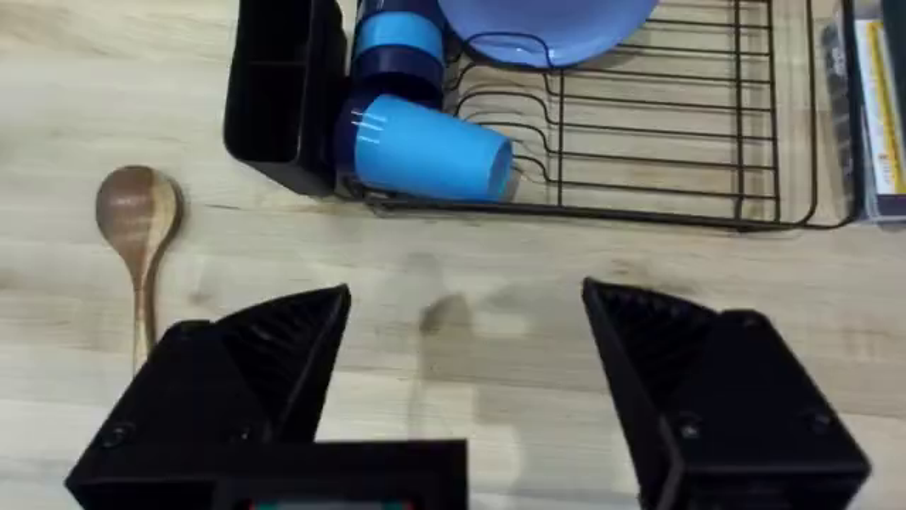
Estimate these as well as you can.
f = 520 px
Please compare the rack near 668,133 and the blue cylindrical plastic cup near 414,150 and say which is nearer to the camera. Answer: The blue cylindrical plastic cup.
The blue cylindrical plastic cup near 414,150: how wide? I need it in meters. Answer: 0.063 meters.
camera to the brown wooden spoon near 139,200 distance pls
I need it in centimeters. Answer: 45.6 centimeters.
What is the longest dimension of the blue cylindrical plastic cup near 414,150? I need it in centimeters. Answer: 13.1 centimeters.
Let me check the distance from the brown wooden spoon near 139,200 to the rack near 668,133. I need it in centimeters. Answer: 47.8 centimeters.
